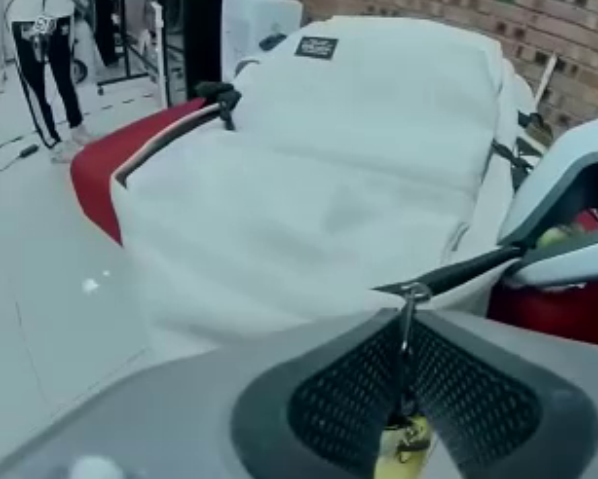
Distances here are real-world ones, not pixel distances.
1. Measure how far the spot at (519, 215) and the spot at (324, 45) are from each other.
26.3 cm.
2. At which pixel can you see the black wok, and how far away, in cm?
No black wok in this image.
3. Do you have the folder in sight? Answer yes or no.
No.
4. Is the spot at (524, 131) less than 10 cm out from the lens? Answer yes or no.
No.
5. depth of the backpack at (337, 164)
22.6 cm.
